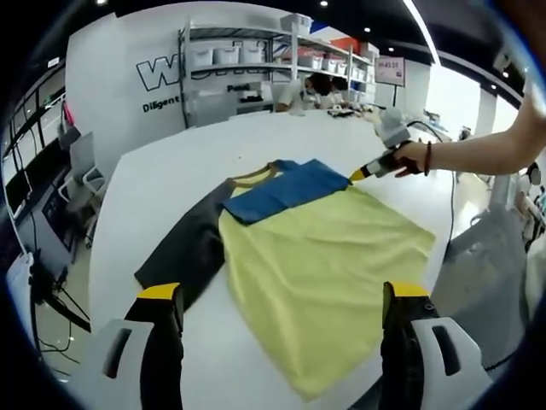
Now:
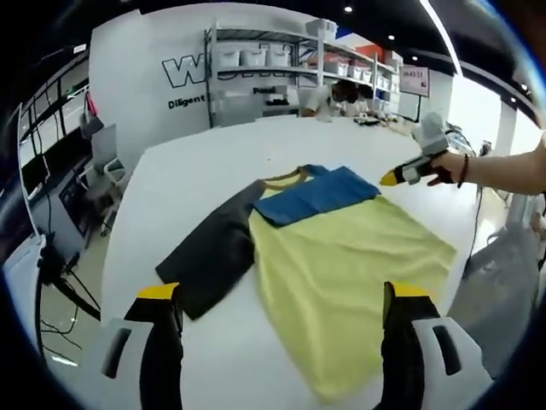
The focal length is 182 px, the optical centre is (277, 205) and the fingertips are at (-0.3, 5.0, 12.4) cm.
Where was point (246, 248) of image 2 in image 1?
[216, 248]
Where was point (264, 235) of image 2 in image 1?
[234, 234]
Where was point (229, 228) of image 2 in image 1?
[200, 229]
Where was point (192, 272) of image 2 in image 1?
[168, 276]
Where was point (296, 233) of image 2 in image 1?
[265, 230]
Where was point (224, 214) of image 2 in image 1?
[196, 216]
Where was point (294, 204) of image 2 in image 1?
[264, 201]
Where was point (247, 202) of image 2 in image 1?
[217, 202]
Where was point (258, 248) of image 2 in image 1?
[227, 247]
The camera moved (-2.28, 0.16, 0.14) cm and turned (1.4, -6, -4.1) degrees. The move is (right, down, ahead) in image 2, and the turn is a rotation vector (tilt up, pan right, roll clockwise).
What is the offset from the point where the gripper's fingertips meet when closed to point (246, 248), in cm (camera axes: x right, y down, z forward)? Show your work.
Match in image 1: (216, 248)
Lens distortion: too large to triangulate
Depth by eye ≈ 24.7 cm
Right of the camera ≈ -4.3 cm
Down from the camera ≈ 6.0 cm
Offset = (right, down, depth) - fingertips = (-4.3, 6.0, 24.7) - (-0.3, 5.0, 12.4) = (-4.0, 1.0, 12.3) cm
Is that point where the fingertips would close? no
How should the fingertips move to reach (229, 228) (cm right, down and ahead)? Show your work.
Match in image 1: (200, 229)
Lens distortion: small
Corrected for the turn = (200, 229) rotated by (-1.4, 6, 4.1) degrees = (220, 228)
Disparity in x = 220 - 229 = -9 px, too small to triangulate
Depth by eye ≈ 28.8 cm
Right of the camera ≈ -7.7 cm
Down from the camera ≈ 3.8 cm
Offset = (right, down, depth) - fingertips = (-7.7, 3.8, 28.8) - (-0.3, 5.0, 12.4) = (-7.4, -1.2, 16.4) cm
Is that point where the fingertips would close? no
